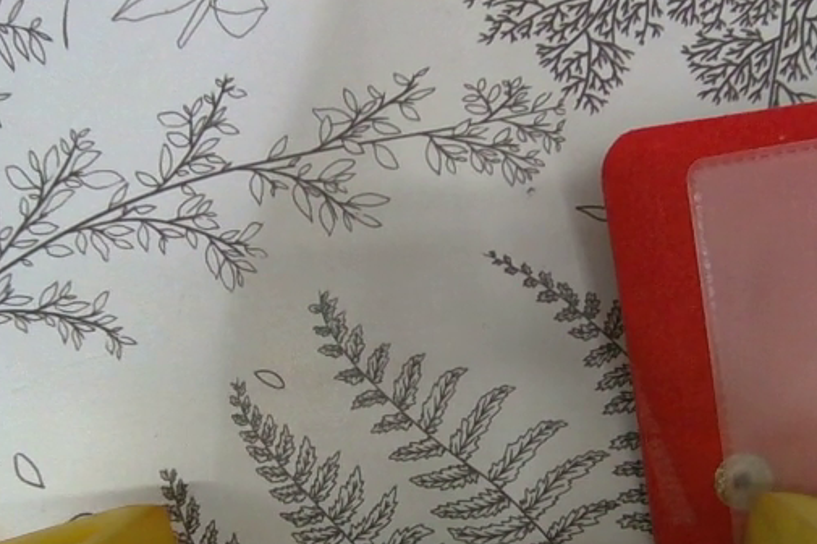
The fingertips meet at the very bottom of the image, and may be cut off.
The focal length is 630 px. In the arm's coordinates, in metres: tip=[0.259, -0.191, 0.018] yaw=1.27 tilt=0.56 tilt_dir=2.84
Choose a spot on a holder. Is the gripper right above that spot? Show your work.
Holder: pixel (652, 397)
Where the gripper would land: (459, 522)
Gap right in the image ≈ 0.030 m
Gap up in the image ≈ 0.020 m
Image right, in the arm's axes = (cos(yaw), sin(yaw)) = (cos(1.27), sin(1.27)) = (0.296, 0.955)
Image up, in the arm's axes = (-sin(yaw), cos(yaw)) = (-0.955, 0.296)
Move = gap right × image right + gap up × image up = 0.030 × (0.296, 0.955) + 0.020 × (-0.955, 0.296) = (-0.010, 0.035) m
Goal = tip + move = (0.259, -0.191) + (-0.010, 0.035) = (0.249, -0.156) m
Length of the move = √((-0.010)² + 0.035²) = 0.036 m
Lined up (within 0.02 m)? 0.036 ≥ 0.02, so no
